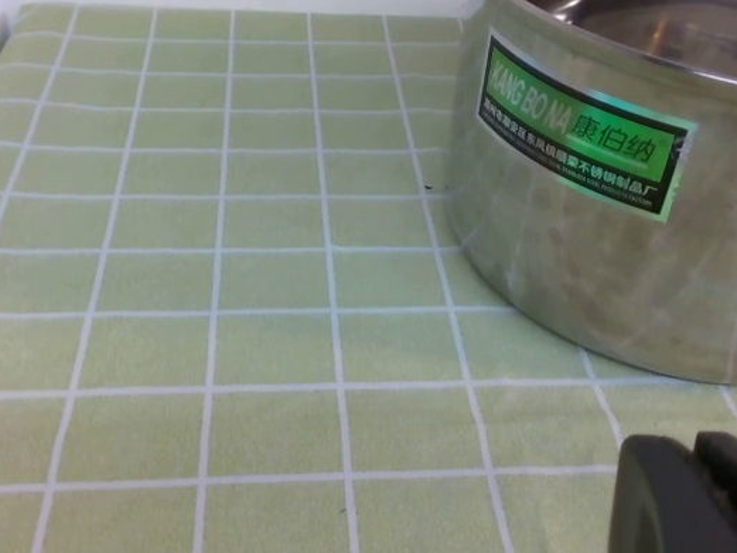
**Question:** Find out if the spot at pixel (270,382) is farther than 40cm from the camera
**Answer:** no

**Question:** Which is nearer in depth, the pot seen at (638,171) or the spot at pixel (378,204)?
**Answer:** the pot seen at (638,171)

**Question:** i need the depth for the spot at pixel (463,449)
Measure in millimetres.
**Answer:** 310mm

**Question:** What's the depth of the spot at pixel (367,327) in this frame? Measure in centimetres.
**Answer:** 35.5cm

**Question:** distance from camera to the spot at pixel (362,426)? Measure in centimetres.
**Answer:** 31.4cm

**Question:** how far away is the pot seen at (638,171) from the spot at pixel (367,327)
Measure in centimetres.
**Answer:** 12.6cm

